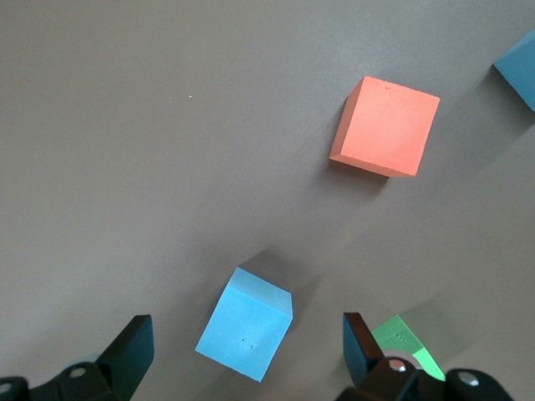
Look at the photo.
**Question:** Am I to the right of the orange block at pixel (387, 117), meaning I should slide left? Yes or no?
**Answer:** No.

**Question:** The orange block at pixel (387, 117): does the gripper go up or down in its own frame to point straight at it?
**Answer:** Up.

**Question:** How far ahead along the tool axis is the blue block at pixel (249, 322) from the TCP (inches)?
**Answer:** 3.5 in.

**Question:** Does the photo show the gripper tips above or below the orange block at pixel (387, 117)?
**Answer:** Below.

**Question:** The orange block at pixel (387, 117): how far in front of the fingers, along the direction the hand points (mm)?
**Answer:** 90 mm.

